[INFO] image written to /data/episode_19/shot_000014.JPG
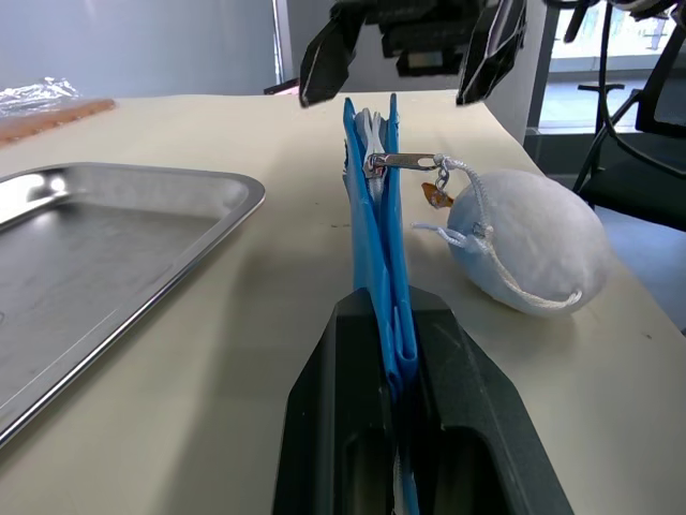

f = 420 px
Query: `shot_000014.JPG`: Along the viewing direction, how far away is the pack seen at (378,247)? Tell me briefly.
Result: It's 8.6 centimetres away.
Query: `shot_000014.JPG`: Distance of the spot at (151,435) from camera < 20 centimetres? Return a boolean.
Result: true
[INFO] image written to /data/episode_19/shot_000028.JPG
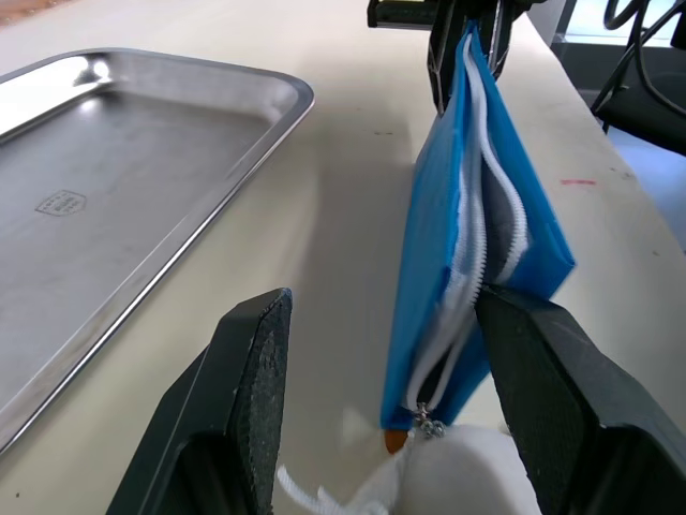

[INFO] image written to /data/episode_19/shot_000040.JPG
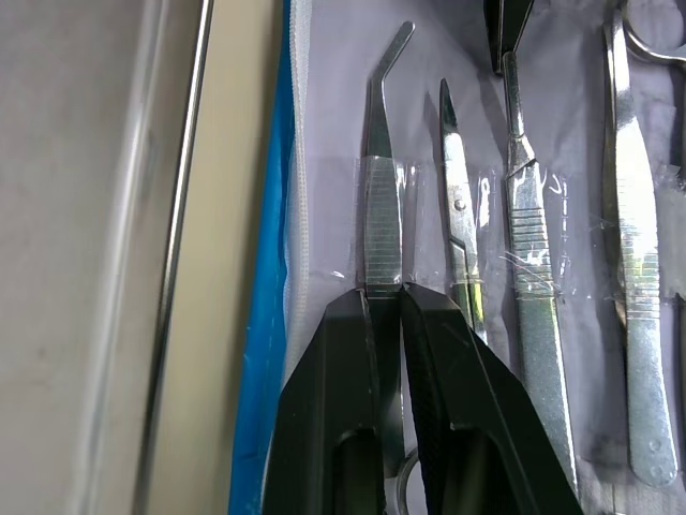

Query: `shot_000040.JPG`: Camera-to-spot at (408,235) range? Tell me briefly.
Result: 10.7 centimetres from the camera.
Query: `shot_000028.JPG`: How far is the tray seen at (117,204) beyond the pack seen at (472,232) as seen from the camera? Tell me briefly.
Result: 13.9 centimetres.
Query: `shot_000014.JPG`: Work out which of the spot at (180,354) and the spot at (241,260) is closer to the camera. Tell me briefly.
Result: Looks like the spot at (180,354).
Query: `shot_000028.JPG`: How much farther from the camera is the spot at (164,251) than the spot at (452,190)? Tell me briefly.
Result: Approximately 7.8 centimetres.
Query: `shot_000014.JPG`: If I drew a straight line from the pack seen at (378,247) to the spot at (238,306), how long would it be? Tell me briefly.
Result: ~13.5 centimetres
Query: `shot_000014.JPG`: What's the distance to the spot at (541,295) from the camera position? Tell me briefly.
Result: 16.5 centimetres.
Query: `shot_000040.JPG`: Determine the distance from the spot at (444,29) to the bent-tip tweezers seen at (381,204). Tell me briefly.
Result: Close to 5.5 centimetres.
